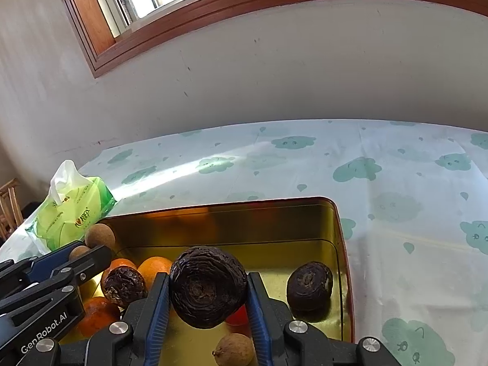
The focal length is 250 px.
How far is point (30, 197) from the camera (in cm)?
222.2
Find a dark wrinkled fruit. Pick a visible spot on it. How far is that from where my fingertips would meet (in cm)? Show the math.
Where the fingertips would meet: pixel (209, 285), depth ≈ 12.9 cm
Dark wrinkled fruit: pixel (209, 285), depth ≈ 10.9 cm
Ahead = object depth − fingertip depth = 10.9 − 12.9 = -2.0 cm
Right of the fingertips ≈ 0.0 cm
Down from the fingertips ≈ -0.6 cm
Straight-line distance = √(ahead² + right² + down²) = √((-2.0)² + 0.0² + (-0.6)²) = 2.1 cm
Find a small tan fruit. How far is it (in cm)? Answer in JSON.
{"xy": [234, 351], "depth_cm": 13.8}
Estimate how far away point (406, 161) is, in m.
0.237
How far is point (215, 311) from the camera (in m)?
0.106
